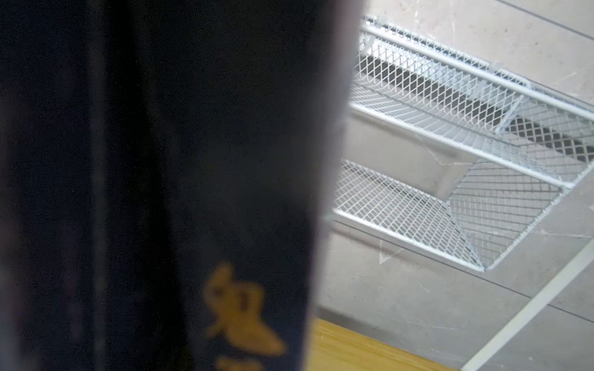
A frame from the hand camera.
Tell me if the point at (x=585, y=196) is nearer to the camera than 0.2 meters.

no

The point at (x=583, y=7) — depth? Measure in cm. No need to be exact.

I'd say 32 centimeters.

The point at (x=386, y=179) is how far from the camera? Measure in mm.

Depth: 379 millimeters.

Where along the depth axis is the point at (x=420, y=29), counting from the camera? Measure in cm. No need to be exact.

The point at (x=420, y=29) sits about 32 centimeters away.

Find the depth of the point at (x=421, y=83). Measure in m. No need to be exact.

Its depth is about 0.32 meters.

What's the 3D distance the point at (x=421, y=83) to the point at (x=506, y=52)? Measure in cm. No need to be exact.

Approximately 9 centimeters.

